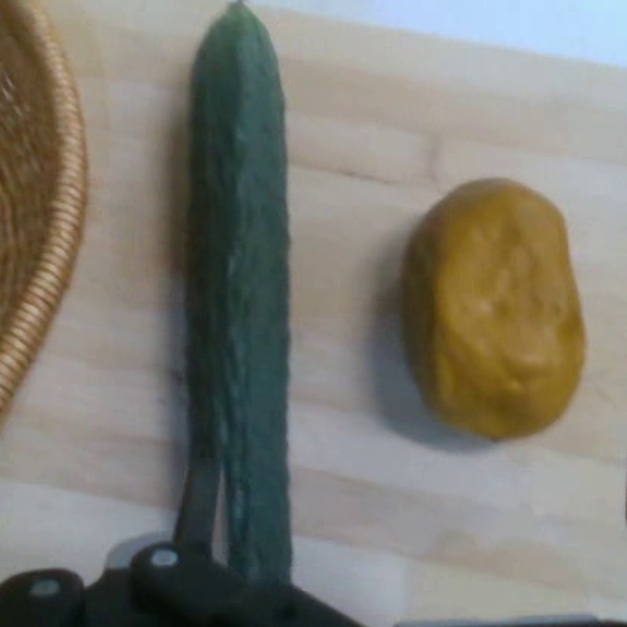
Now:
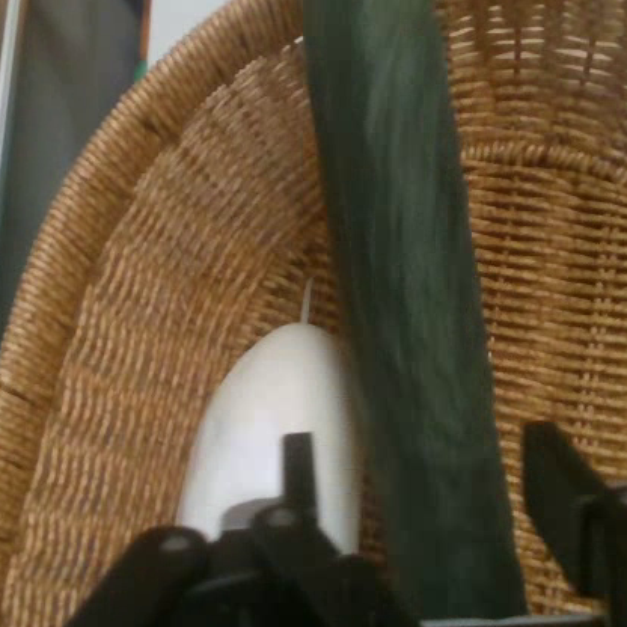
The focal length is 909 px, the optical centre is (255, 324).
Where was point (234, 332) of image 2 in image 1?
out of view
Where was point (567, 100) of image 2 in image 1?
out of view
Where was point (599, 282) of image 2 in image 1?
out of view
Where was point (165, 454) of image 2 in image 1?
out of view
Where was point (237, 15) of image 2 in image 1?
out of view
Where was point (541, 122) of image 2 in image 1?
out of view
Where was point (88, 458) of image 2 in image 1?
out of view
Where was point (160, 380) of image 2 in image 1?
out of view
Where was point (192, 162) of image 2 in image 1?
out of view
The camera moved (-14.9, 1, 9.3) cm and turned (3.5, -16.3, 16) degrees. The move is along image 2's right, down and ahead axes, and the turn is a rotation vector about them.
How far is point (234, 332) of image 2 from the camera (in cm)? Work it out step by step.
Same point in image 1: out of view, so can't triangulate
Depth ≈ 32.2 cm
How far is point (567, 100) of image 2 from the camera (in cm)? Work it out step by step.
Same point in image 1: out of view, so can't triangulate
Depth ≈ 30.6 cm
